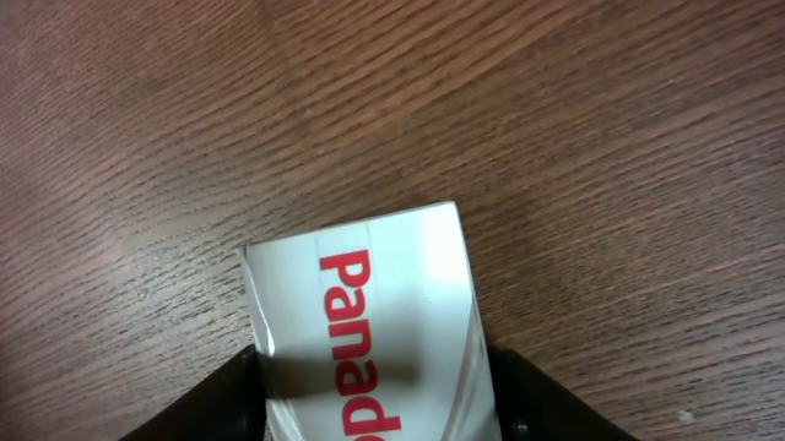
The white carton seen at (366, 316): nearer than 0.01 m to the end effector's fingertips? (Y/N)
N

